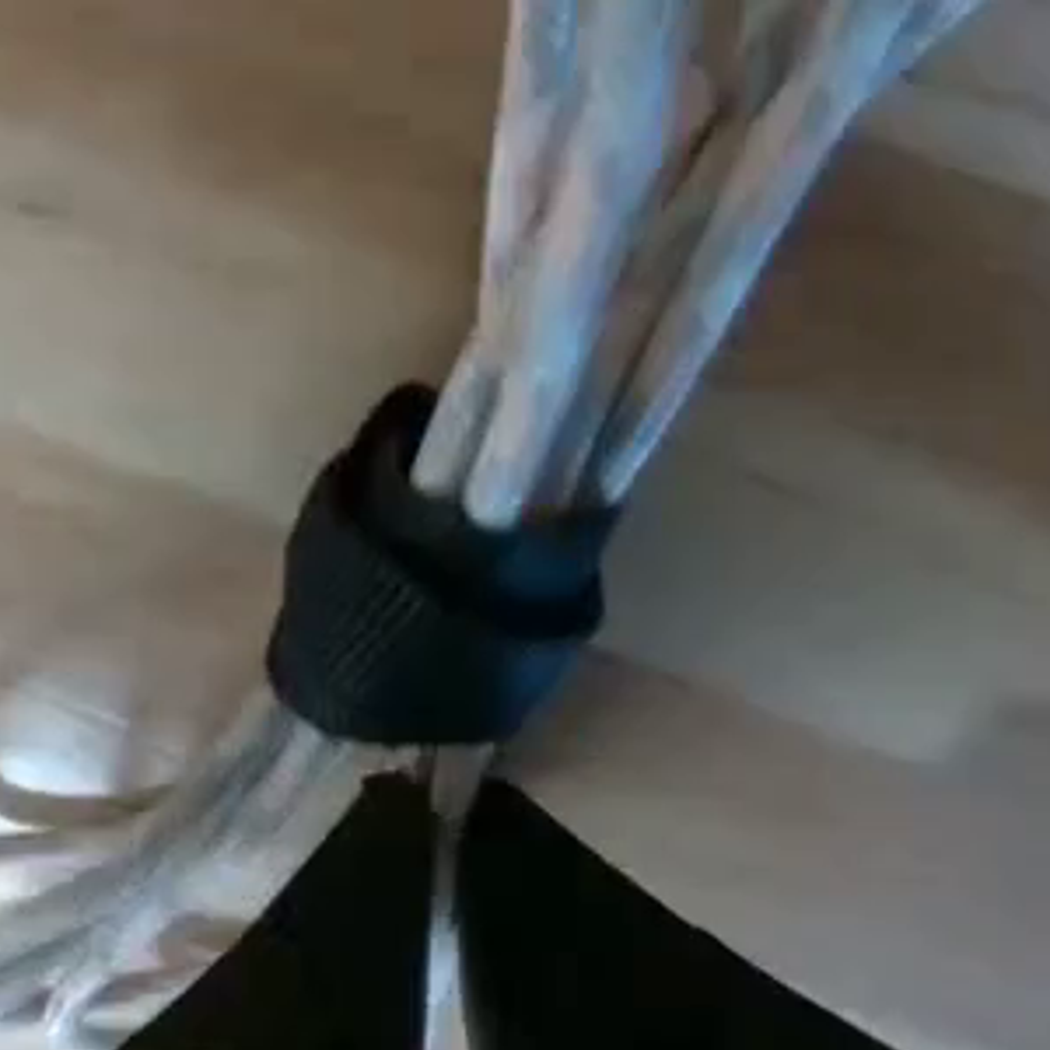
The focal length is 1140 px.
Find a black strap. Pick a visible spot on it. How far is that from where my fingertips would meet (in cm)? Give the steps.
Where the fingertips would meet: at (467, 839), depth ≈ 11.0 cm
Black strap: at (442, 610), depth ≈ 8.0 cm
Ahead = object depth − fingertip depth = 8.0 − 11.0 = -3.0 cm
Right of the fingertips ≈ -0.4 cm
Down from the fingertips ≈ -2.1 cm
Straight-line distance = √(ahead² + right² + down²) = √((-3.0)² + (-0.4)² + (-2.1)²) = 3.7 cm
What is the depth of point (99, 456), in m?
0.10
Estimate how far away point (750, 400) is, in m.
0.08
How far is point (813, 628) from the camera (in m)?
0.09
